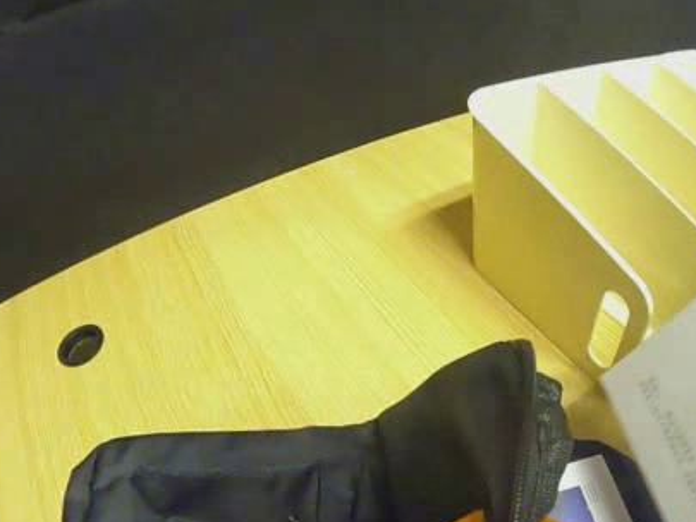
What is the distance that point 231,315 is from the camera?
508mm

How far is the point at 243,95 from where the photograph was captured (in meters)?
0.556

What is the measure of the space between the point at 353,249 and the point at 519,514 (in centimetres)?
44.8

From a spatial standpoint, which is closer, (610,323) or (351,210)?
(610,323)

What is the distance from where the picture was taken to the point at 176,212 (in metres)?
0.629

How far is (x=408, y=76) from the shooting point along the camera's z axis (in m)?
0.631

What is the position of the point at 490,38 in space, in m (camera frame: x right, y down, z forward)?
(0.163, -0.325, 0.630)

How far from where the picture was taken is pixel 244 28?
496 mm

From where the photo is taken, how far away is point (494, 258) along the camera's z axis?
0.478 meters

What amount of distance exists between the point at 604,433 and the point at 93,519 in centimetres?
38.2

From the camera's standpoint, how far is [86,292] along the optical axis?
0.561 m

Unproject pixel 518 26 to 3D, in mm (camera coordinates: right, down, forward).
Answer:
(198, -350, 628)

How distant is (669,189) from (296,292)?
1.201 feet

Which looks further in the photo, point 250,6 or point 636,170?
point 250,6

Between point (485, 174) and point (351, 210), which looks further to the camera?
point (351, 210)

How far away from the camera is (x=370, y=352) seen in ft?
1.499

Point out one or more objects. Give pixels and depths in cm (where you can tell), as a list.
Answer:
- white bookshelf (598, 213)
- blue cover (598, 510): 30.5 cm
- wooden table (255, 282): 53.7 cm

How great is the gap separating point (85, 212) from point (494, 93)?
1.448 feet
